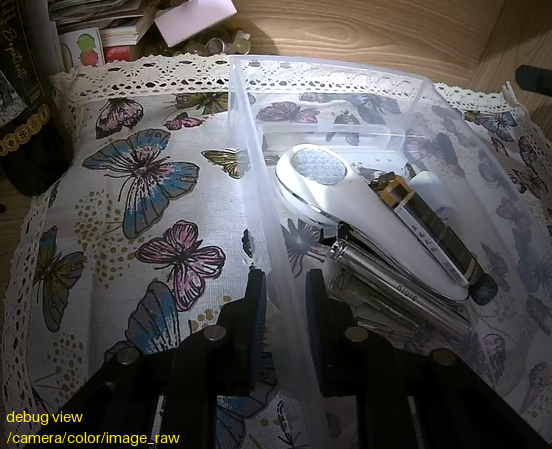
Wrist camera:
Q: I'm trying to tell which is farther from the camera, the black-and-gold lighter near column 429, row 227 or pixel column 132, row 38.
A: Pixel column 132, row 38 is further away.
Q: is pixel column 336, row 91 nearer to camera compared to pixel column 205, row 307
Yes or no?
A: no
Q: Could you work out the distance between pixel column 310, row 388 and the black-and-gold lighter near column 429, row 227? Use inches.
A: Around 4.7 inches.
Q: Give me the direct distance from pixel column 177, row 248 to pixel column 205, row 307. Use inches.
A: Around 1.6 inches.
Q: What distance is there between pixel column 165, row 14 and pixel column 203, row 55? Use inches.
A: Around 2.2 inches.
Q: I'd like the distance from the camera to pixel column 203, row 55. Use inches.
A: Maybe 8.5 inches.
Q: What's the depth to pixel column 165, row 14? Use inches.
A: It's roughly 7.5 inches from the lens.
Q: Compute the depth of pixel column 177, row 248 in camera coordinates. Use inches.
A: Close to 6.3 inches.
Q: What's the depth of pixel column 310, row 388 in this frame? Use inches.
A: Somewhere near 2.8 inches.
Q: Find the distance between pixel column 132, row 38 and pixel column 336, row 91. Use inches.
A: That's roughly 6.8 inches.
